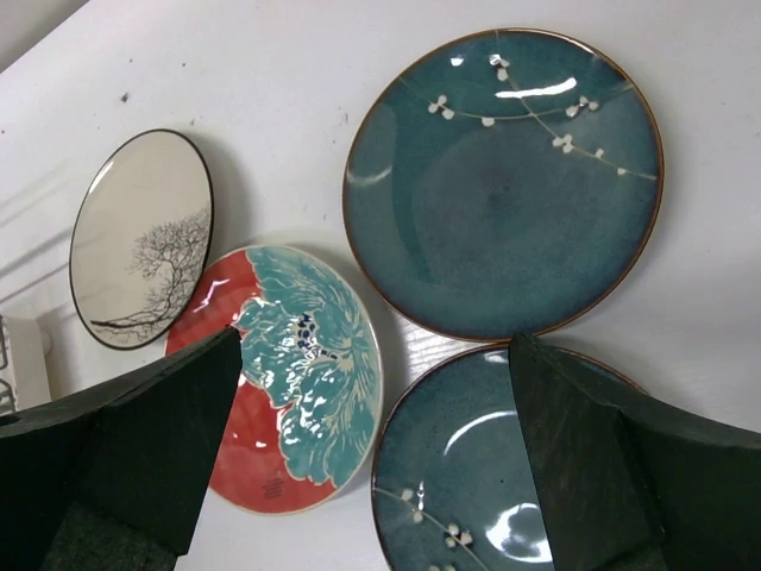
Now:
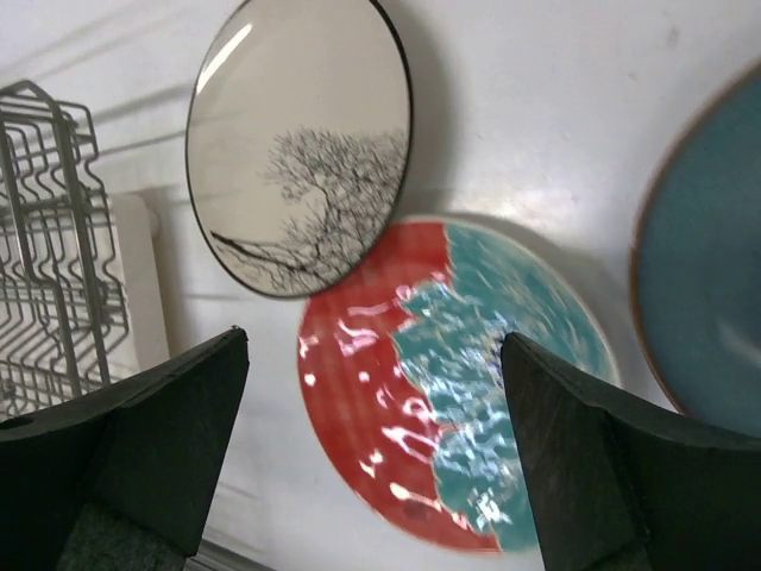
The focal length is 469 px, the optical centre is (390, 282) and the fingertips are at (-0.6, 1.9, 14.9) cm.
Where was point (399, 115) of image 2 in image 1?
[206, 194]
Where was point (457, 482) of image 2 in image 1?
[299, 452]
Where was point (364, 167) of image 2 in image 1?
[192, 234]
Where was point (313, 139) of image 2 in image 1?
[160, 231]
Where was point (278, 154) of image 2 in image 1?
[139, 249]
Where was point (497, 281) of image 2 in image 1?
[288, 280]
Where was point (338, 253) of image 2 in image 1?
[181, 296]
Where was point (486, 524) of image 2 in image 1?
[324, 473]
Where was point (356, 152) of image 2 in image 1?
[187, 228]
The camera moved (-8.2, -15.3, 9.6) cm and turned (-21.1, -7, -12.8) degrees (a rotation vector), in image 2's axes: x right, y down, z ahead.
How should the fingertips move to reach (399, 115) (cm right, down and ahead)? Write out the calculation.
In image 1: (206, 194)
Lens distortion: small
With the camera's turn undone = (206, 194) rotated by (21.1, 7, 12.8) degrees = (292, -39)
Parallax in y = -39 - 115 = -154 px
Pixels from centre = -39 - 282 = -321 px
Depth = (focal length * move down - pixels from centre * move ahead) / parallax = (469 * (-15.3) - (-321) * 9.6) / (-154) = (-7175.7 - (-3081.6)) / (-154) = -4094.1 / (-154) = 26.6 cm
Right of the camera = (x - centre x) * depth / focal length = (399 - 390) * 26.6 / 469 = 0.5 cm
Down from the camera = (y - centre y) * depth / focal length = (115 - 282) * 26.6 / 469 = -9.5 cm
From the fingertips = (right, down, depth) - fingertips = (0.5, -9.5, 26.6) - (-0.6, 1.9, 14.9) = (1.1, -11.4, 11.7) cm
Is that point where the fingertips would close? no
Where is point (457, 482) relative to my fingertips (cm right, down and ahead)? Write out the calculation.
In image 1: (299, 452)
Lens distortion: small
With the camera's turn undone = (299, 452) rotated by (21.1, 7, 12.8) degrees = (347, 256)
Parallax in y = 256 - 482 = -226 px
Pixels from centre = 256 - 282 = -26 px
Depth = (focal length * move down - pixels from centre * move ahead) / parallax = (469 * (-15.3) - (-26) * 9.6) / (-226) = (-7175.7 - (-249.6)) / (-226) = -6926.1 / (-226) = 30.6 cm
Right of the camera = (x - centre x) * depth / focal length = (457 - 390) * 30.6 / 469 = 4.4 cm
Down from the camera = (y - centre y) * depth / focal length = (482 - 282) * 30.6 / 469 = 13.0 cm
From the fingertips = (right, down, depth) - fingertips = (4.4, 13.0, 30.6) - (-0.6, 1.9, 14.9) = (5.0, 11.1, 15.7) cm
Is that point where the fingertips would close? no
